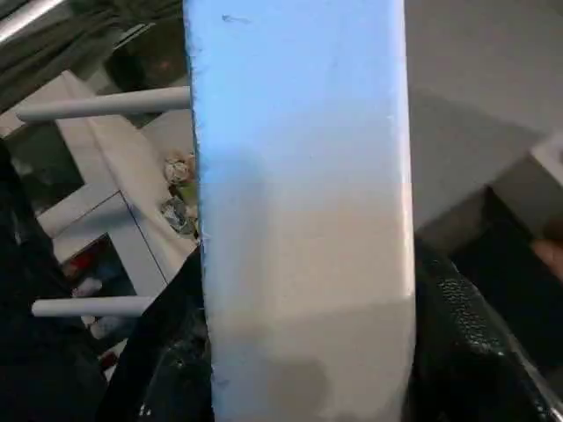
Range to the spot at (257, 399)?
2.8 in.
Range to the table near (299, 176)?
2.7 in.
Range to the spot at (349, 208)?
2.7 in.
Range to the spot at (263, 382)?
2.8 in.
